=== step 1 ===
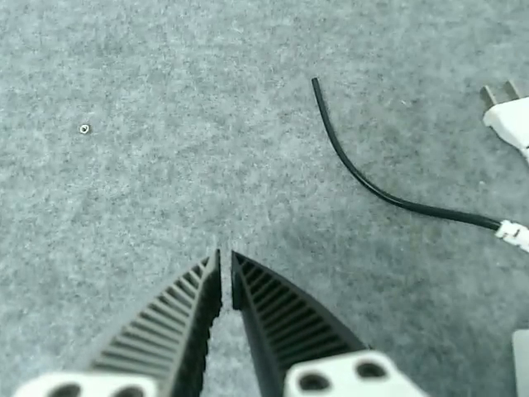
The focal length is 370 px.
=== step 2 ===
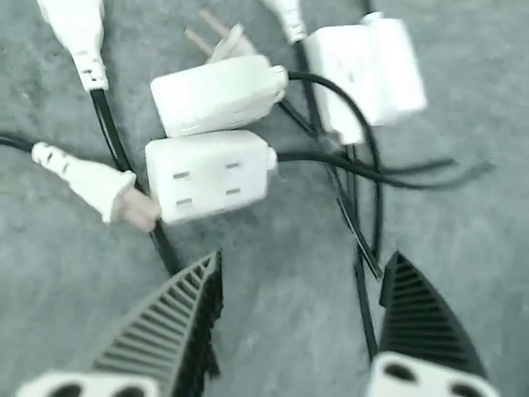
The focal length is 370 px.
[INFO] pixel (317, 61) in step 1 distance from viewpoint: 185mm.
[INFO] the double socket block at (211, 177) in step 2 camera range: 145mm.
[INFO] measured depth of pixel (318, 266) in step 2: 176mm.
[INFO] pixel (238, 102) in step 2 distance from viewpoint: 143mm.
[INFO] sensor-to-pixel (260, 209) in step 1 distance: 181mm.
